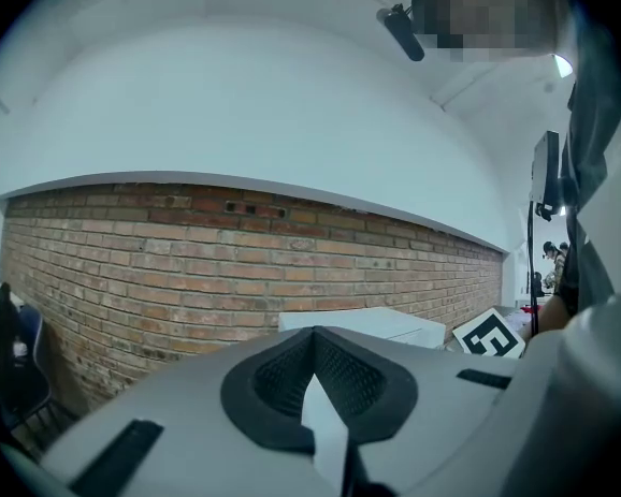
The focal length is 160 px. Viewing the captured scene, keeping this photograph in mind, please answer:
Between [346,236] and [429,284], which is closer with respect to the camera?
[346,236]

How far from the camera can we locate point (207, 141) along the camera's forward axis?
43.2 centimetres

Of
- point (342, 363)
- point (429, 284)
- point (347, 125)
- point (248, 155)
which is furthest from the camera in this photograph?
point (429, 284)

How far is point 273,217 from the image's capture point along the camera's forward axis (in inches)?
24.25

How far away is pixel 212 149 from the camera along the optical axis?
0.435m

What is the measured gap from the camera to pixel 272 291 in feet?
1.918

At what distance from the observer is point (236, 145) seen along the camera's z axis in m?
0.463

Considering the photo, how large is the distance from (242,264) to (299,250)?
22.2 centimetres

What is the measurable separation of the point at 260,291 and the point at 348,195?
0.478m

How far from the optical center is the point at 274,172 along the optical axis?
493mm

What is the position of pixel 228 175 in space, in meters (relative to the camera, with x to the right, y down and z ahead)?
(-0.254, -0.228, 0.447)

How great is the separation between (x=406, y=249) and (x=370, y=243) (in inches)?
10.23

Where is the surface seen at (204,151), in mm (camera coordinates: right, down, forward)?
(-342, -316, 426)

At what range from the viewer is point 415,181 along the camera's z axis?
72.0cm

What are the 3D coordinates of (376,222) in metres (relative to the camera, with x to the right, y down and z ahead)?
(0.327, -0.128, 0.767)

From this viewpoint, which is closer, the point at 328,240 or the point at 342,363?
the point at 342,363

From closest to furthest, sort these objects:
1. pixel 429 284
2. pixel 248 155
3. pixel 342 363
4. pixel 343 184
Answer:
pixel 342 363
pixel 248 155
pixel 343 184
pixel 429 284

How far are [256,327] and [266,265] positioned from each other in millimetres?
239

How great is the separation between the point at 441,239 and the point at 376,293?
690mm

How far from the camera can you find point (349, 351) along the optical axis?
7.5cm

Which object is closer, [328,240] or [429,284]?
[328,240]

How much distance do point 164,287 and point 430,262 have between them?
4.427ft

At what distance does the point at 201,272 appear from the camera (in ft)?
1.693
